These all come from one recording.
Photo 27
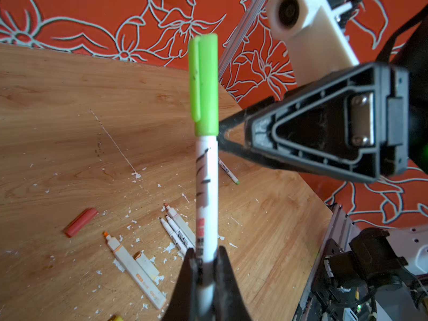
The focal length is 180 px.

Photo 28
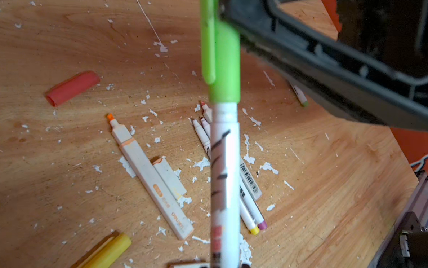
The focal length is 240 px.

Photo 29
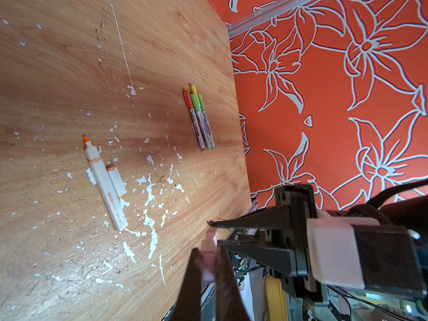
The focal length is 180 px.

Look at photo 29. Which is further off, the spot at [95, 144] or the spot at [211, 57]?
Probably the spot at [211, 57].
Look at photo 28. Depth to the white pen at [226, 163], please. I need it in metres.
0.072 m.
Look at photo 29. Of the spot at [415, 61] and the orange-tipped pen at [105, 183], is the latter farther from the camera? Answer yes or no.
No.
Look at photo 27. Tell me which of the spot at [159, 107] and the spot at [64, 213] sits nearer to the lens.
The spot at [64, 213], I think.
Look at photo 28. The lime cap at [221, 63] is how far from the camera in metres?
The depth is 0.074 m.
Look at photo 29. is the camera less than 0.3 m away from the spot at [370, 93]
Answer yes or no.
No.
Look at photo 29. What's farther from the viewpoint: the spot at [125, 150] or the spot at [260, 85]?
The spot at [260, 85], by depth.
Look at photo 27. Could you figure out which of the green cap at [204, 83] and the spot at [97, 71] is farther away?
The spot at [97, 71] is deeper.
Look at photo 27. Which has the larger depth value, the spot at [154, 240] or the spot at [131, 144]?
The spot at [131, 144], it's more distant.
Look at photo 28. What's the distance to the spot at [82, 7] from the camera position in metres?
That's 0.248 m.
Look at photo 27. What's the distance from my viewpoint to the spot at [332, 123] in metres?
0.118 m or so.
